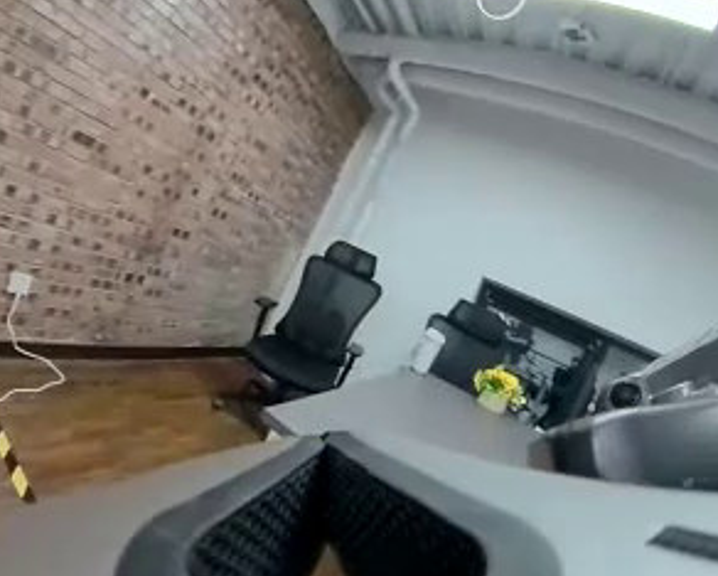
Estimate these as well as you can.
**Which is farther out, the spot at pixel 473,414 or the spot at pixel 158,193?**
The spot at pixel 158,193

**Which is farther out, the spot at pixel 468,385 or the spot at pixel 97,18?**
The spot at pixel 468,385

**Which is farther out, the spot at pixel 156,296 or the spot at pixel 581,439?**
The spot at pixel 156,296

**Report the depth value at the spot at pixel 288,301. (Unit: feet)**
9.7 feet

